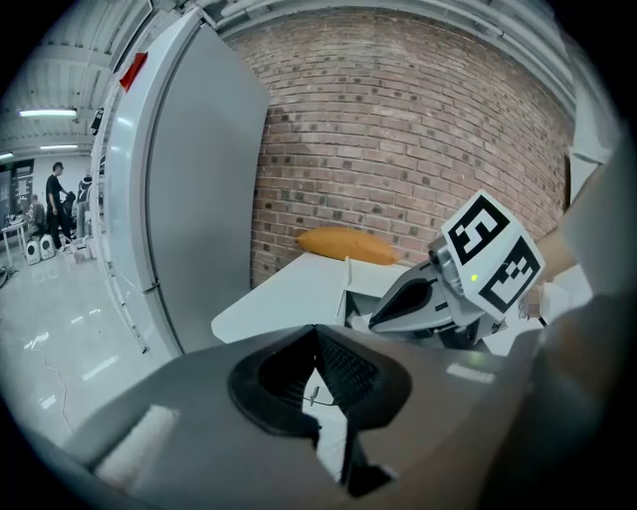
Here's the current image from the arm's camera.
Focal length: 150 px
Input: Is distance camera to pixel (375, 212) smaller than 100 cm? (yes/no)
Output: Yes
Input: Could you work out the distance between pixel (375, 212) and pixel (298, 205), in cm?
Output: Around 37.6 cm
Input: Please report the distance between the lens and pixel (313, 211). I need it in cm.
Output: Around 72.1 cm
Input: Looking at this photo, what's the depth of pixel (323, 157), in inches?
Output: Around 25.2 in
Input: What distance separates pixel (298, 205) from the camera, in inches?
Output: Around 28.8 in
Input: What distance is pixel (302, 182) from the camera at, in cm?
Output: Around 69.7 cm
